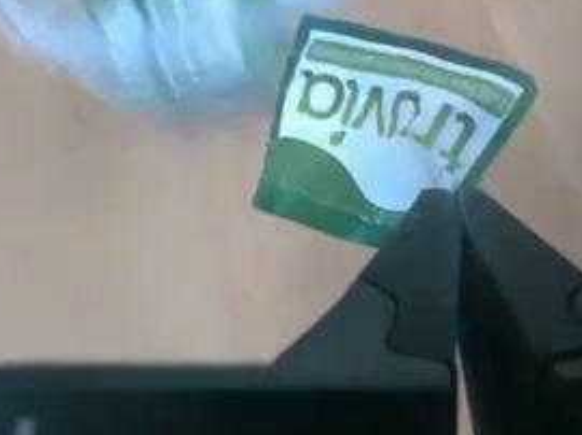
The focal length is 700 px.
need width of the green packet at (402,110)
[1] 6.2 cm
[2] 3.6 cm
Answer:
2
What's the distance to the green packet at (402,110) from the camera position?
[1] 7.0 cm
[2] 11.5 cm
[3] 4.3 cm
[4] 2.6 cm
Answer:
2
